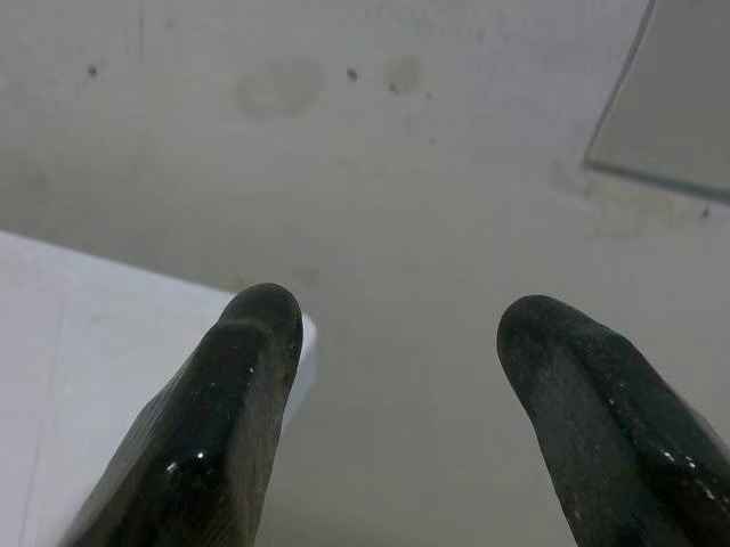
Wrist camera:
What's the depth to the point at [705, 292]?
A. 24.2 cm
B. 40.0 cm
Answer: B. 40.0 cm
Identify the one closer to the camera: the point at [441, 38] or the point at [80, 177].
A. the point at [80, 177]
B. the point at [441, 38]
Answer: B. the point at [441, 38]
Is the camera closer to the point at [245, 377] than to the point at [502, 229]?
A. No
B. Yes
Answer: B. Yes
